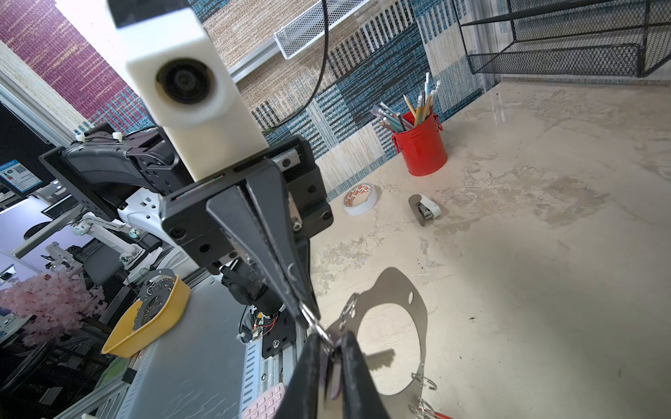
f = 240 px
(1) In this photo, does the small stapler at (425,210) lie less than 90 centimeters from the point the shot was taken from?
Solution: Yes.
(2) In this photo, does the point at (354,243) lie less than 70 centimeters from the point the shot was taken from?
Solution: Yes.
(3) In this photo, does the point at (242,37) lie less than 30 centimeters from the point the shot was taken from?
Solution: No.
